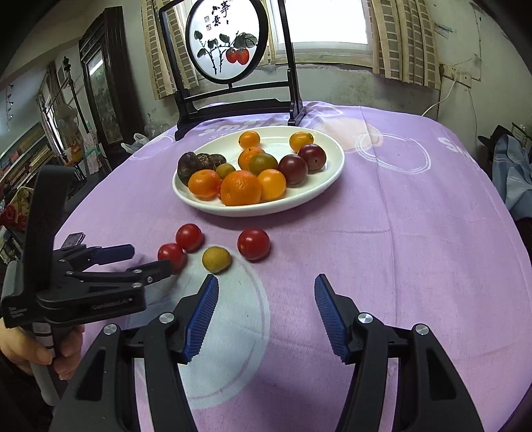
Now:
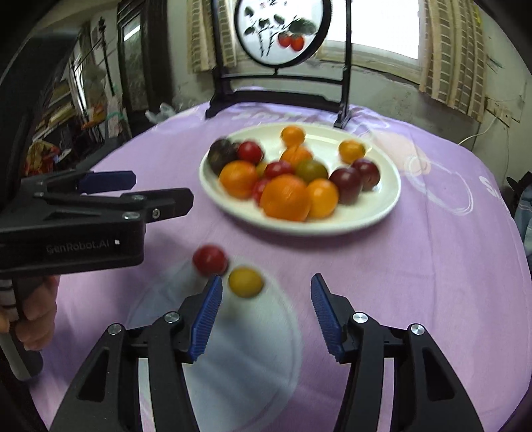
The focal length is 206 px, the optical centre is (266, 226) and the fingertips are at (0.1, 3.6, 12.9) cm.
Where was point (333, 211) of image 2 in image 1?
[285, 191]
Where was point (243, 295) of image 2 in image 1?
[215, 269]
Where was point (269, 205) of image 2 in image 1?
[227, 197]
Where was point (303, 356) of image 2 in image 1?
[271, 312]
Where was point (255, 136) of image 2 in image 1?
[217, 146]
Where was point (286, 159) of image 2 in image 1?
[242, 159]
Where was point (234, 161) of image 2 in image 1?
[199, 170]
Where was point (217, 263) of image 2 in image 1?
[192, 247]
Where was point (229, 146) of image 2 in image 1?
[193, 158]
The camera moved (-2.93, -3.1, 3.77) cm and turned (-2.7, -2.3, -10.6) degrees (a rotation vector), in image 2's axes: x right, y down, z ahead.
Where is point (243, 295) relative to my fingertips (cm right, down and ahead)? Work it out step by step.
Same point in image 1: (215, 269)
Lens distortion: small
Without the rotation = (215, 269) rotated by (2.7, 2.3, 10.6) degrees = (218, 250)
Parallax in y = 250 - 295 = -45 px
Pixels from centre = 250 - 226 = 24 px
Depth = (focal length · move down - pixels from centre · move ahead) / parallax = (206 · (-3.1) - 24 · 3.77) / (-45) = (-638.6 - 90.48) / (-45) = -729.08 / (-45) = 16.2 cm
Right of the camera ≈ -2.0 cm
Down from the camera ≈ 5.7 cm
From the fingertips = (right, down, depth) - fingertips = (-2.0, 5.7, 16.2) - (0.1, 3.6, 12.9) = (-2.1, 2.1, 3.3) cm
Would closing now pinch that exact spot? no
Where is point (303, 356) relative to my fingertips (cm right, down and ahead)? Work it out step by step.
Same point in image 1: (271, 312)
Lens distortion: too large to triangulate
Estimated depth ≈ 12.7 cm
Right of the camera ≈ 2.7 cm
Down from the camera ≈ 9.5 cm
From the fingertips = (right, down, depth) - fingertips = (2.7, 9.5, 12.7) - (0.1, 3.6, 12.9) = (2.6, 5.9, -0.2) cm
Would closing now pinch that exact spot? no
